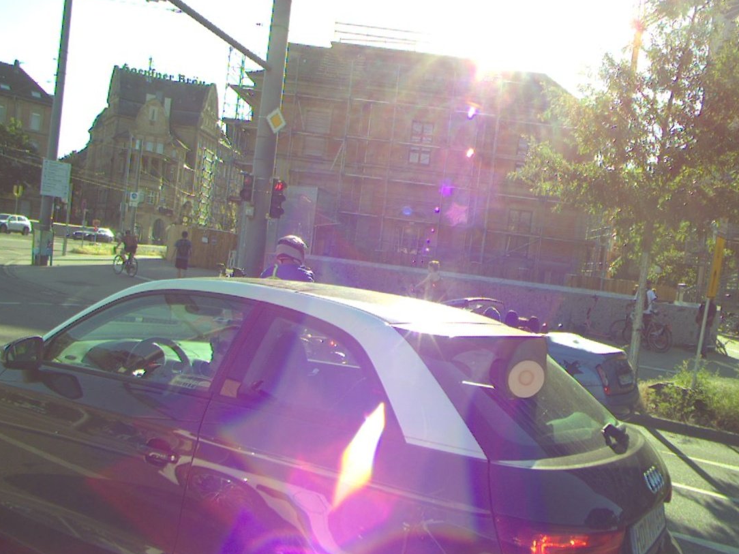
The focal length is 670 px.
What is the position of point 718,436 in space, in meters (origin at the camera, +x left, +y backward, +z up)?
(-4.56, -8.46, -1.99)

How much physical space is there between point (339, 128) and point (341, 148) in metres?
1.46

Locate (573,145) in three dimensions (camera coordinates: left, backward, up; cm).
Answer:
(-317, -1025, 196)

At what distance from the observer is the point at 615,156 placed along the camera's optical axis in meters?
9.65

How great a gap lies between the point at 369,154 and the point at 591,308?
20.7 m

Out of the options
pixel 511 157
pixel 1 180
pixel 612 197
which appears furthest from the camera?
pixel 1 180

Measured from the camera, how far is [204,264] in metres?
35.9

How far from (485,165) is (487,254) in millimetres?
4909

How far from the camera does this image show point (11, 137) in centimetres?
7700

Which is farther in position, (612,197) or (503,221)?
(503,221)

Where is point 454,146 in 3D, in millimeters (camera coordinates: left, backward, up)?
(-4836, -37714, 7076)

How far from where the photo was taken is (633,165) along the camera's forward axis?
388 inches

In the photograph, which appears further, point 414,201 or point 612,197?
point 414,201

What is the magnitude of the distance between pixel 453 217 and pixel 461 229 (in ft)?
2.47

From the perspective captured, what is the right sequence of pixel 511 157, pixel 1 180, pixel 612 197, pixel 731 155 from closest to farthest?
pixel 731 155 < pixel 612 197 < pixel 511 157 < pixel 1 180

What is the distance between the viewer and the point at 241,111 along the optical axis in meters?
39.0

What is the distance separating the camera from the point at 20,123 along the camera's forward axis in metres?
79.7

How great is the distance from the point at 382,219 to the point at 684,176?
27.4m

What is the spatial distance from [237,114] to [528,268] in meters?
19.2

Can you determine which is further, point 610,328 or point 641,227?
point 610,328

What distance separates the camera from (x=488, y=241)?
3836cm

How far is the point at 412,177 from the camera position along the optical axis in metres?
37.9

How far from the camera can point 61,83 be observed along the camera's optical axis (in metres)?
25.6
